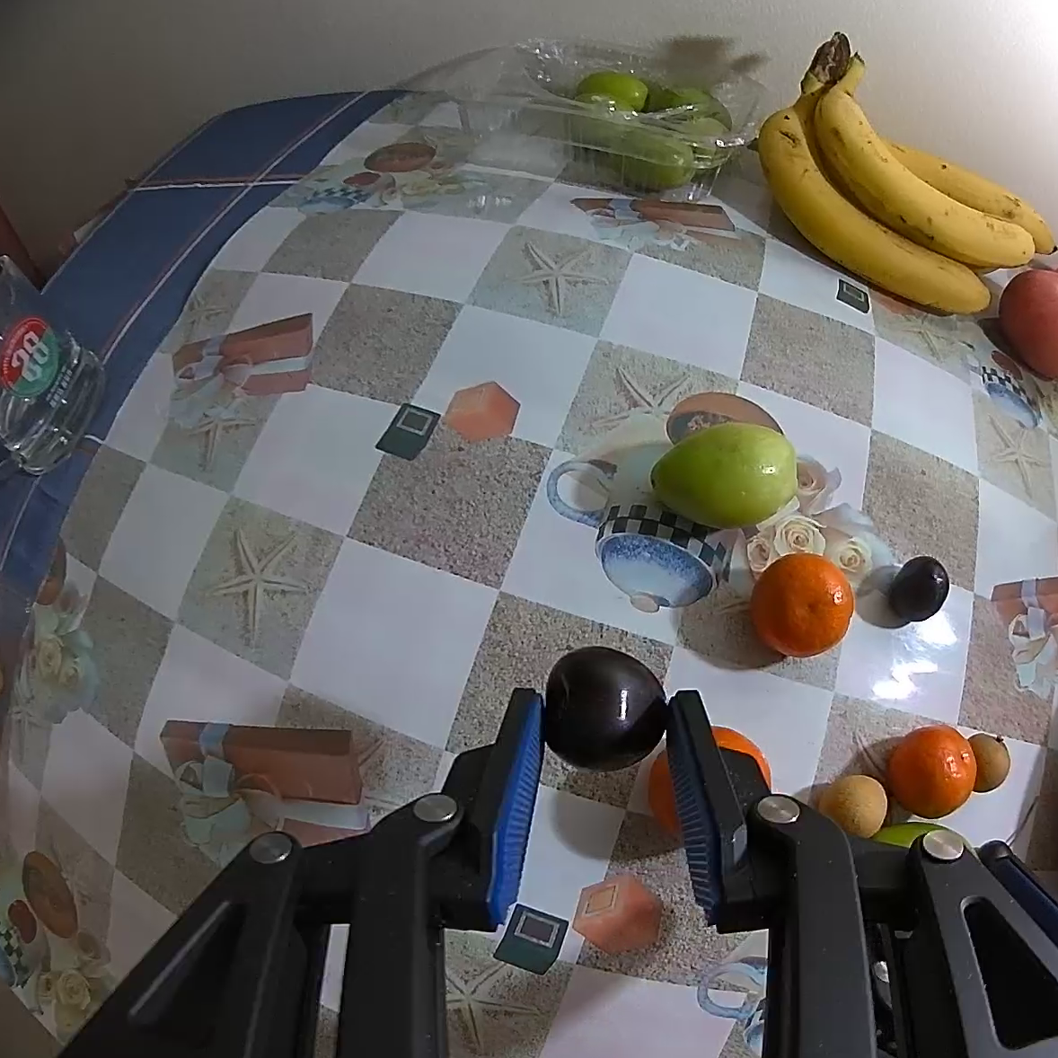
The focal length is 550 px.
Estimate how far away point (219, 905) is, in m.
0.049
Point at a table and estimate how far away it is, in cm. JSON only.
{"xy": [428, 502], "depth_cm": 21.1}
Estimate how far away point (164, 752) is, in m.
0.168
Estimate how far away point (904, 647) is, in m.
0.205
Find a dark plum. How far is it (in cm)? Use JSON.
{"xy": [605, 706], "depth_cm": 11.3}
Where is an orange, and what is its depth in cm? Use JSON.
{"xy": [803, 603], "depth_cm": 17.7}
